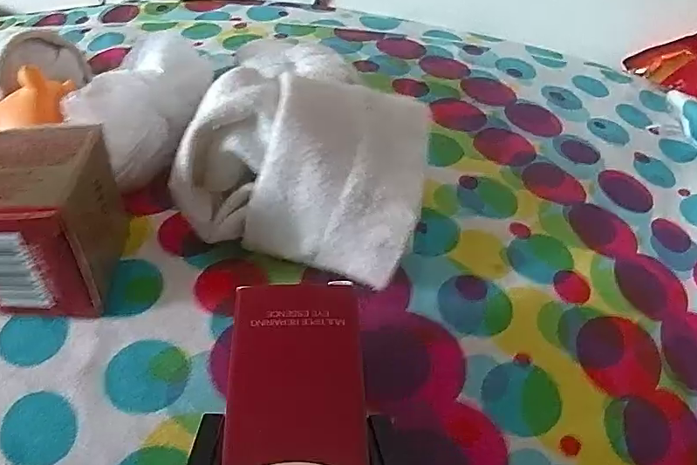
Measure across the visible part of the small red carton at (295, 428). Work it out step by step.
True span: about 2.8 cm
Endpoints: (224, 428), (366, 428)
Apparent span = 366 - 224 = 142 px
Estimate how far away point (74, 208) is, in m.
0.14
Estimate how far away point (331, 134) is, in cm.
14.3
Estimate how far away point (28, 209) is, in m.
0.13
